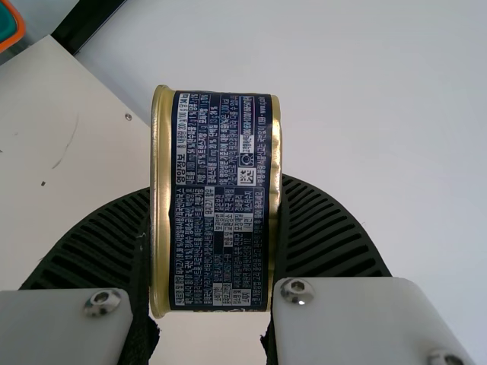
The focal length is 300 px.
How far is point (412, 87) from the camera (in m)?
0.52
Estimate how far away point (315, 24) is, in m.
0.47
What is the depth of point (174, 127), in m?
0.10
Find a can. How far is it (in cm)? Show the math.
Location: (221, 251)
Edge pixels: (214, 311), (217, 92)
Apparent size = √((217 − 214)² + (311 − 92)²) = 219 px
Actual size ≈ 8.0 cm
Distance from the camera = focal length × actual size / apparent size = 300 × 8.0 / 219 = 11.0 cm
